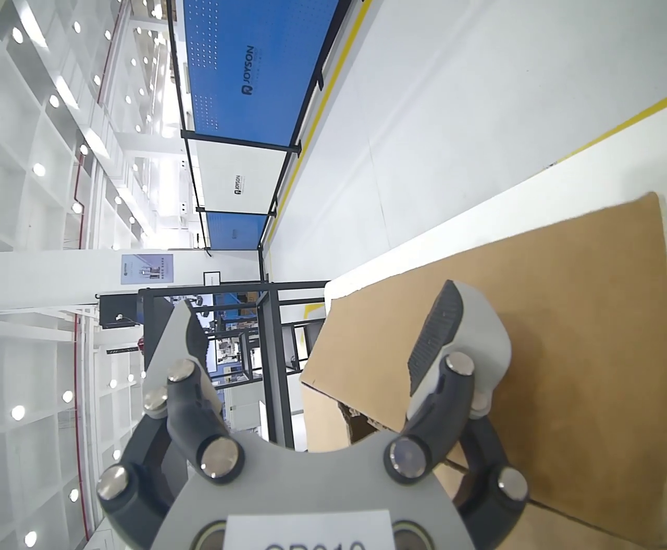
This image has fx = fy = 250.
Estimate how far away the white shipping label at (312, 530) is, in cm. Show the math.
Actual size ≈ 3.1 cm
Edge pixels: (225, 530), (392, 530)
Size in the image = 392 - 225 = 167 px
Distance = focal length × actual size / size in the image = 250 × 3.1 / 167 = 4.6 cm
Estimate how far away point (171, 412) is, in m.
0.067
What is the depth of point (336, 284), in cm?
59.0
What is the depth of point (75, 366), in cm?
397.3
